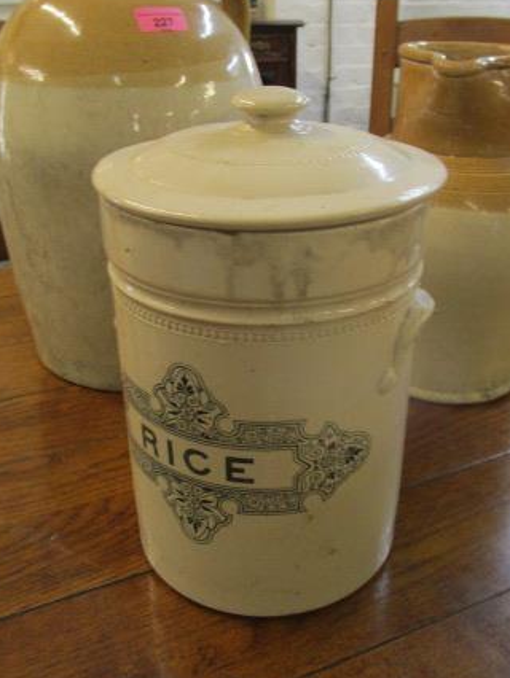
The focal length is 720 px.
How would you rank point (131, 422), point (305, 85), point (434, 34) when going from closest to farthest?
point (131, 422), point (434, 34), point (305, 85)

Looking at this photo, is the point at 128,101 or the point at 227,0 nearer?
the point at 128,101

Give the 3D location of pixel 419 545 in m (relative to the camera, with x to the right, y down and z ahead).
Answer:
(0.10, 0.13, 0.45)

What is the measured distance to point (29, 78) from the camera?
52 cm

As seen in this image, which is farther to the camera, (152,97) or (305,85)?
(305,85)

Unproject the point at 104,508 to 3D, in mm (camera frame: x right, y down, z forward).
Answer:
(-98, 110, 486)

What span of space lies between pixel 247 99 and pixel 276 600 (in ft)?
0.86

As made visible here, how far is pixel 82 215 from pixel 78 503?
0.21 metres

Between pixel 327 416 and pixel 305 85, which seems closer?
pixel 327 416

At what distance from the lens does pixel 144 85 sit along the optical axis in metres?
0.52

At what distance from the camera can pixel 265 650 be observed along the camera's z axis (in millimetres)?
384

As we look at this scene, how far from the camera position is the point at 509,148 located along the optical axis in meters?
0.50

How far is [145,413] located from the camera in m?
0.38

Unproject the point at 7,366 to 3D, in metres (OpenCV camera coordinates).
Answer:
(-0.22, 0.02, 0.65)

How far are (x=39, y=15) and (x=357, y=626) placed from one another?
48 cm

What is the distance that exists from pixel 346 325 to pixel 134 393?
0.40ft

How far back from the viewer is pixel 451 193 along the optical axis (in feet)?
1.64

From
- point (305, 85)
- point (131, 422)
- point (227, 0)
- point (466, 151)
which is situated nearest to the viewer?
point (131, 422)

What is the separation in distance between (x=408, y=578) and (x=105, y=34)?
42cm

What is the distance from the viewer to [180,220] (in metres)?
0.30

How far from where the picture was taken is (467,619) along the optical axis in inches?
15.5

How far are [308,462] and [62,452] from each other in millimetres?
247

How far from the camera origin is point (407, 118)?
527 mm
